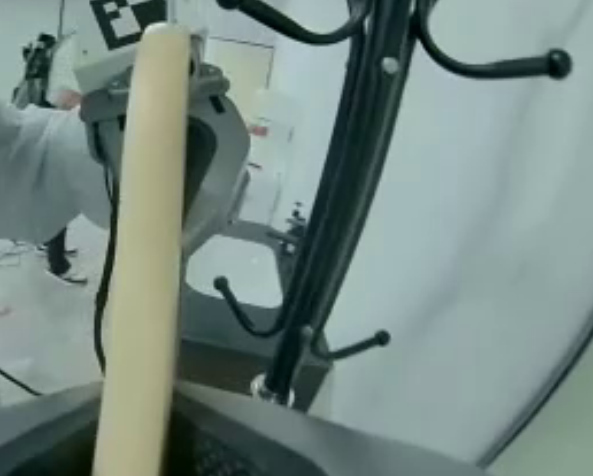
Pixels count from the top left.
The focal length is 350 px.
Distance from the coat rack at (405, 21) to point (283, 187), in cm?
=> 190.8 cm
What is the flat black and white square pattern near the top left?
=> A fiducial marker
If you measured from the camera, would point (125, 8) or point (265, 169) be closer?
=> point (125, 8)
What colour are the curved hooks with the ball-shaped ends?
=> The hooks are black.
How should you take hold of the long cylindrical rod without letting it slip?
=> Close your grip firmly and evenly around the rod's sides, keeping it aligned with your jaws.
